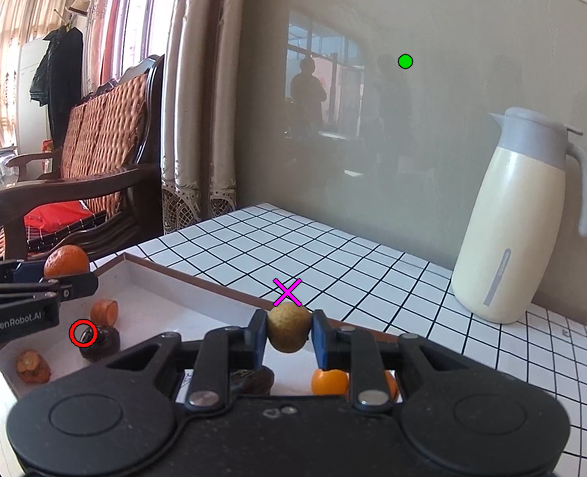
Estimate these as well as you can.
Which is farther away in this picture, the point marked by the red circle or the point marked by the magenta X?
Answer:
The point marked by the magenta X
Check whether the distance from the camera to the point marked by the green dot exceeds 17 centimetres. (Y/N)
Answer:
Y
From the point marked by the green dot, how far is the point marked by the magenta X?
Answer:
43.0 centimetres
